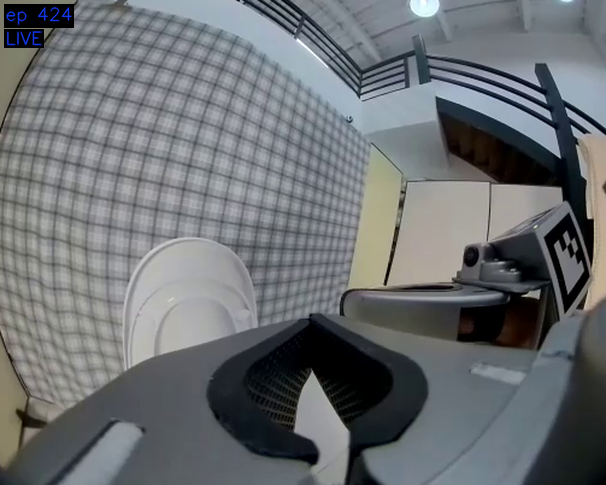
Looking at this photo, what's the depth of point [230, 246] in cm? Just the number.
65.0

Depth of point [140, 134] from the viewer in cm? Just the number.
38.8

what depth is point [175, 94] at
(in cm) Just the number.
40.9

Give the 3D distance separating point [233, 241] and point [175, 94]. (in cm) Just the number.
56.3

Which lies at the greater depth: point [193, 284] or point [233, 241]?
point [233, 241]

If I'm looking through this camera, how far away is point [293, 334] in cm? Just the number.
9.2

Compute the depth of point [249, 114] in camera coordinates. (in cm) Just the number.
58.1

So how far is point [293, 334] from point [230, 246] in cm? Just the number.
61.8

